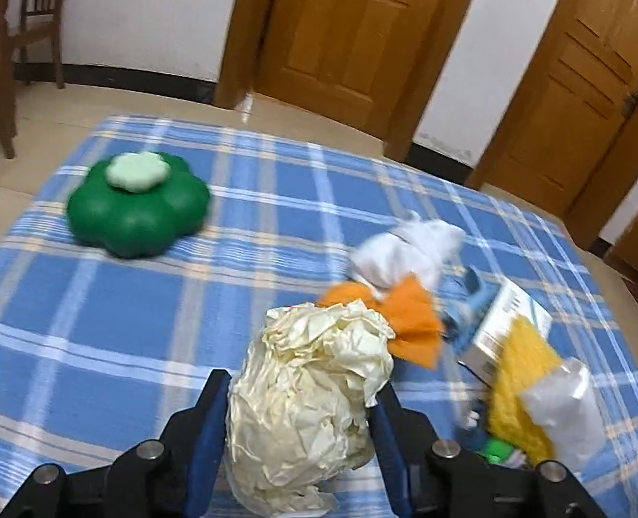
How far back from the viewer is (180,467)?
2.62 inches

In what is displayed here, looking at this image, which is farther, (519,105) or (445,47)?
(519,105)

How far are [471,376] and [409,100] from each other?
5.441ft

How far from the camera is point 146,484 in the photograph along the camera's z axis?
5.8 cm

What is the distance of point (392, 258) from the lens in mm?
213

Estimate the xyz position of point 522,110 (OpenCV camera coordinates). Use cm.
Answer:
(98.8, -73.6, 149.5)

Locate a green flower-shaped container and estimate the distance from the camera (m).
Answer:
[137, 216], 0.189 m

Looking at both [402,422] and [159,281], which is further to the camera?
[159,281]

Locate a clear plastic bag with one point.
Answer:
(559, 411)

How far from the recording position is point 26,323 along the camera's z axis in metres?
0.145

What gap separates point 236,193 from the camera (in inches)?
10.59

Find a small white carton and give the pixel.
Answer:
(505, 327)

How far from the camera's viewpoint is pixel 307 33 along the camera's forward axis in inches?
66.08

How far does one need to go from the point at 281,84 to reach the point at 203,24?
574 mm

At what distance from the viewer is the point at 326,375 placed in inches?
3.74

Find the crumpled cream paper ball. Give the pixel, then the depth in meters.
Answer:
(308, 405), 0.089 meters

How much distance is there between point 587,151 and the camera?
1.743m

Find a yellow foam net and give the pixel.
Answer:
(517, 387)

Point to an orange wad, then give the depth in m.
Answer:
[404, 321], 0.177 m

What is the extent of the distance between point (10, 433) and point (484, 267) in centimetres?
34.4

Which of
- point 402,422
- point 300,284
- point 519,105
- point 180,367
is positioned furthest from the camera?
point 519,105

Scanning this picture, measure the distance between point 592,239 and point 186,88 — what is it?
8.130 ft

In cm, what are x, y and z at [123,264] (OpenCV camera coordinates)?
(-11.2, 0.2, 19.1)
